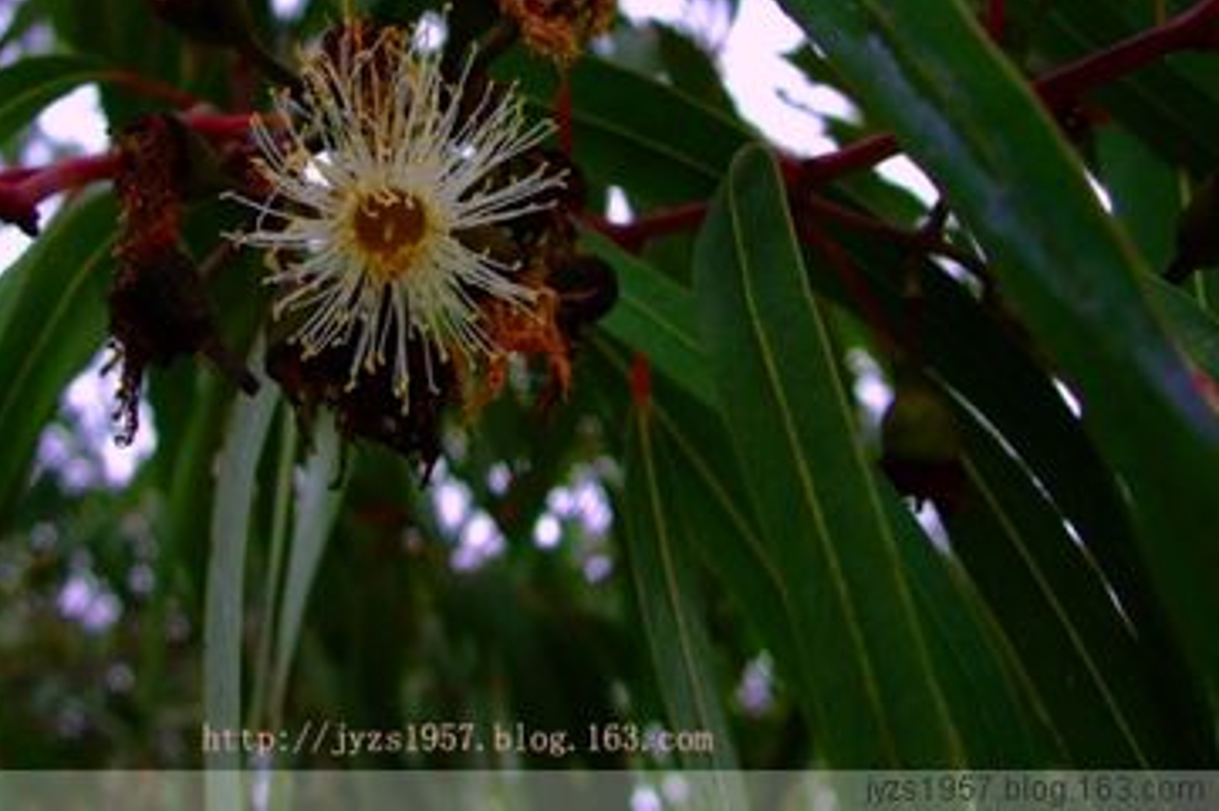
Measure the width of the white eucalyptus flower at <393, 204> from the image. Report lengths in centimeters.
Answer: About 2.9 cm, judging by the image.
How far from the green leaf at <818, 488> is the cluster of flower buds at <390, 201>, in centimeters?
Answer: Best guess: 6.1 cm.
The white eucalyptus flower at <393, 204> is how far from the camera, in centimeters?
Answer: Looks like 26.7 cm.
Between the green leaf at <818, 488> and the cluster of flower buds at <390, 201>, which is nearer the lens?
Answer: The green leaf is nearer.
